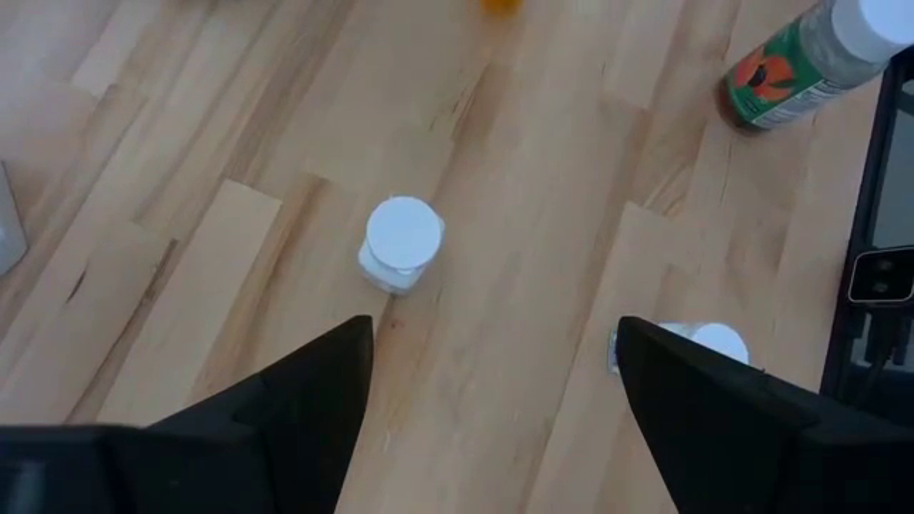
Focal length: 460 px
Prompt: Turn the picture a full 360 degrees. Is the white bottle at (404, 230) now to the left or right of the green-and-orange labelled bottle at (823, 56)?
(A) left
(B) right
Response: (A) left

Prompt: After a quarter turn clockwise of the image, which of the green-and-orange labelled bottle at (823, 56) or the white bottle at (404, 230) lies closer to the right edge?
(A) the green-and-orange labelled bottle
(B) the white bottle
Response: (A) the green-and-orange labelled bottle

Prompt: In a 1x2 grid whose cells are indexed by decreasing x, which cell contains the green-and-orange labelled bottle at (823, 56), column 0 or column 1?
(A) column 1
(B) column 0
Response: (B) column 0

